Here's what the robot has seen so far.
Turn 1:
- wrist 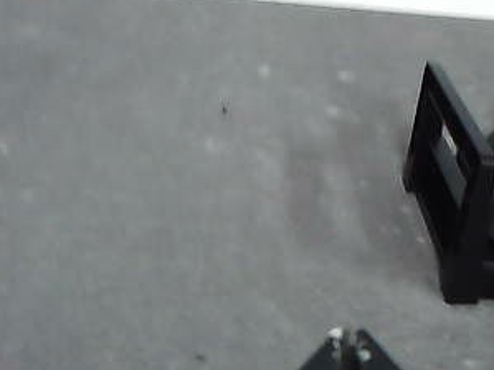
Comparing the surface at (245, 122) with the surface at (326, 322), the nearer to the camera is the surface at (326, 322).
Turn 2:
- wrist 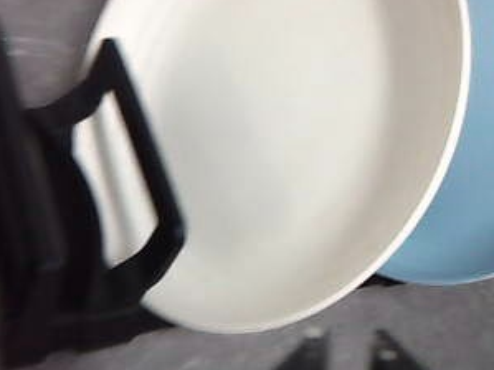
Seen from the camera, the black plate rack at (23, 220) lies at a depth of 0.275m.
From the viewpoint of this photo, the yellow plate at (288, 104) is 0.338m away.
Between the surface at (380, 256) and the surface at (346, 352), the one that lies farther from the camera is the surface at (346, 352).
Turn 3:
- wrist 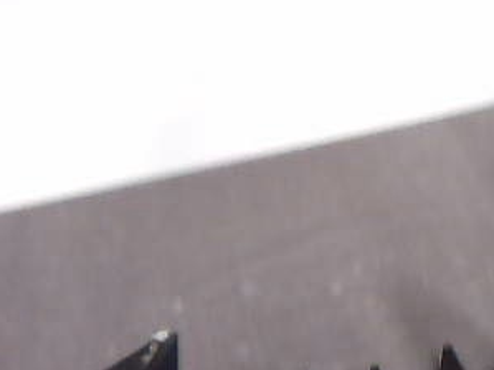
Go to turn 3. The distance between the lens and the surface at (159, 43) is 0.762m.
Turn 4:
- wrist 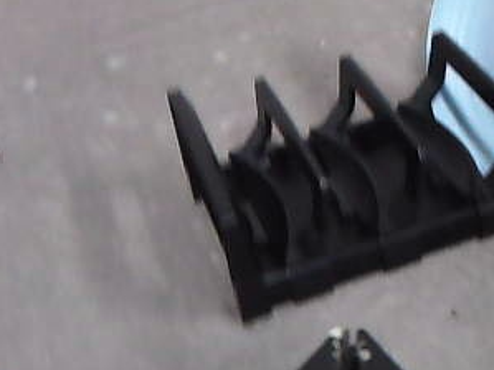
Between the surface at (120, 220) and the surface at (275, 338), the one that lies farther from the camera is the surface at (120, 220).
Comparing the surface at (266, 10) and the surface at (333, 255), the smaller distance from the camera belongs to the surface at (333, 255).
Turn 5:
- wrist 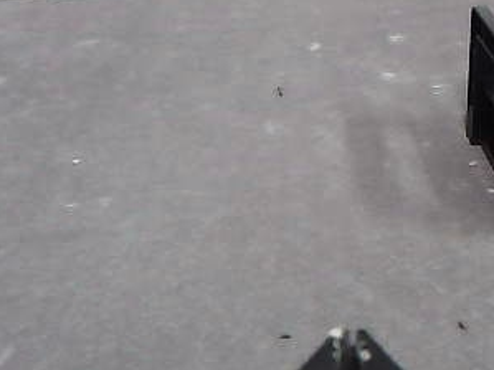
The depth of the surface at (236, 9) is 0.675m.
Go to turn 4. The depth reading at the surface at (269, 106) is 0.432m.
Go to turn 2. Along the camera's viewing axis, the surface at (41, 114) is 0.368m out.
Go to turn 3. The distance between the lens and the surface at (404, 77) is 0.821m.
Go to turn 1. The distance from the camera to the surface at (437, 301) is 0.349m.
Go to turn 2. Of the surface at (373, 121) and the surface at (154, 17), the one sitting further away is the surface at (154, 17).
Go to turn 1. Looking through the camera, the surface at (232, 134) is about 0.488m away.
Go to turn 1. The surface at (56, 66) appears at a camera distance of 0.562m.
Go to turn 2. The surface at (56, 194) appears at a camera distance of 0.351m.
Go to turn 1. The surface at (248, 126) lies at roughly 0.500m from the camera.
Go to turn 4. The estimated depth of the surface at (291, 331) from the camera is 0.393m.
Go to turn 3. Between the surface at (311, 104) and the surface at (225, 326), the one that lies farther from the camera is the surface at (311, 104).
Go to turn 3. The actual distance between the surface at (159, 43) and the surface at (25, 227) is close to 0.235m.
